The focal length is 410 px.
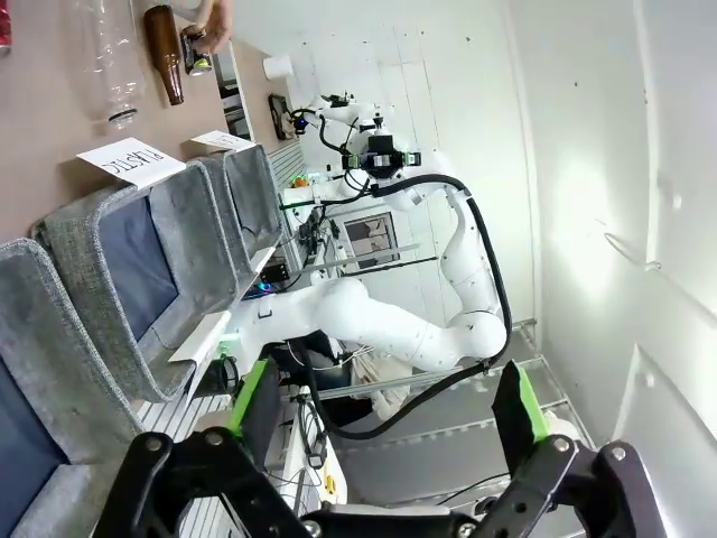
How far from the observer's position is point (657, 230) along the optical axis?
178.3 centimetres

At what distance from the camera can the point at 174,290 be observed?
1.920 ft

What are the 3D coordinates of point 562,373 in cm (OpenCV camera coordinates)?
(186.1, 89.8, 331.1)

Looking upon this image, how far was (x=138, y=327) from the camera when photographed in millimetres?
471

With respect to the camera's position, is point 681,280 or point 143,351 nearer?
point 143,351

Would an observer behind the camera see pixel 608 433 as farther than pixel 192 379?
Yes

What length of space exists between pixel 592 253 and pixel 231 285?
270.6cm

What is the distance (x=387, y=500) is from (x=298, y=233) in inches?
75.07

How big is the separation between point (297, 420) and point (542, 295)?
3162 mm

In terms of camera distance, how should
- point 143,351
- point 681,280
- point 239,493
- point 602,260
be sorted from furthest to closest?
point 602,260, point 681,280, point 143,351, point 239,493

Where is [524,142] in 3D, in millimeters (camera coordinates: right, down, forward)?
(1500, -1193, 3330)

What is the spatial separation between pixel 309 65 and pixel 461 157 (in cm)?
156.5

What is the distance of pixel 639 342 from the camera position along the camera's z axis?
82.13 inches

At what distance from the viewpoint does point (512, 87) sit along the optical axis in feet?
10.336

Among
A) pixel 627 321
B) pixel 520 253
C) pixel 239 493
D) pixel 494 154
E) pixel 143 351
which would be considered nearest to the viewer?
pixel 239 493

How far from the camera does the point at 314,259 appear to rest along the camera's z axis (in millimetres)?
2419

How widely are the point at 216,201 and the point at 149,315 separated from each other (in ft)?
0.747

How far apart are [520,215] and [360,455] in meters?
2.558

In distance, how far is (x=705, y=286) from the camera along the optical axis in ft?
4.720

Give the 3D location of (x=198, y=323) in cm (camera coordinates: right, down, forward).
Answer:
(-23.1, 7.0, 55.4)

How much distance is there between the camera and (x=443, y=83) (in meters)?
3.203

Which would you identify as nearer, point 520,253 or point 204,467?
point 204,467

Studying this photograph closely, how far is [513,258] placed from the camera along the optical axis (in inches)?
148.90
